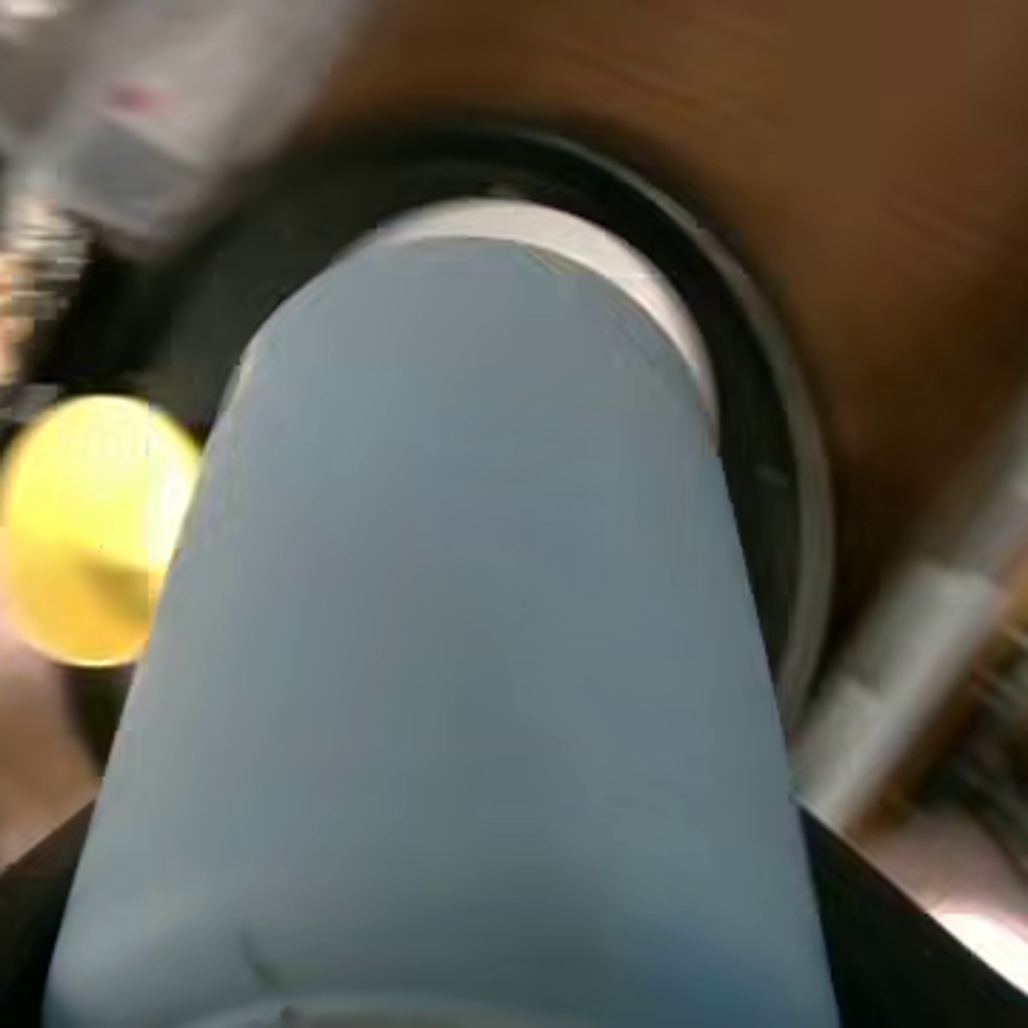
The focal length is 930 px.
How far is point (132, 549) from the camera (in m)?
0.46
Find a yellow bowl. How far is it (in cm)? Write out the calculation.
Pixel: (95, 529)
Endpoints: (41, 653), (122, 397)
Size in pixels = √((122 - 41)² + (653 - 397)²) = 269 px
Real size ≈ 12.2 cm
Distance from the camera = focal length × real size / size in pixels = 930 × 12.2 / 269 = 42.2 cm
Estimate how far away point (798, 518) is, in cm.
33.9
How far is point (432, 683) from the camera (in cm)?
6.8
